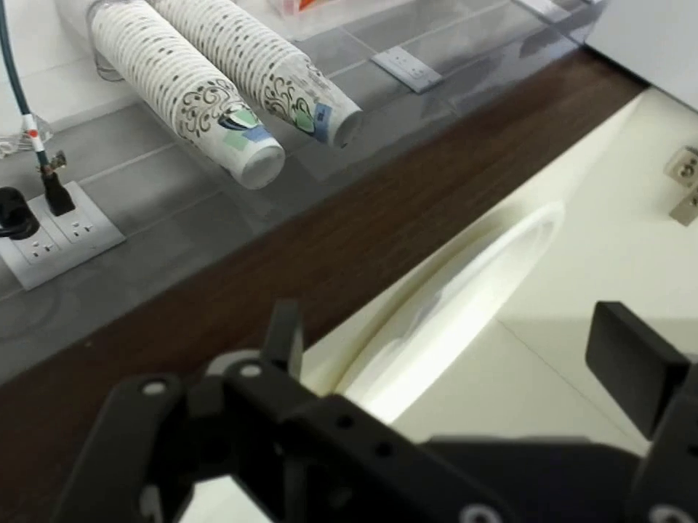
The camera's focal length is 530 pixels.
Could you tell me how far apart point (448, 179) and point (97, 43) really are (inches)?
Estimated: 22.9 in.

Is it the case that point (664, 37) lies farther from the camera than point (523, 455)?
Yes

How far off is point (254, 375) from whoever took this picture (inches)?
About 4.5 in.

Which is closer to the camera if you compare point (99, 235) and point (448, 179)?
Point (448, 179) is nearer the lens.

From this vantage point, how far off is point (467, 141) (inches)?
The depth is 11.5 in.

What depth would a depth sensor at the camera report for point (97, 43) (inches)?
About 26.1 in.

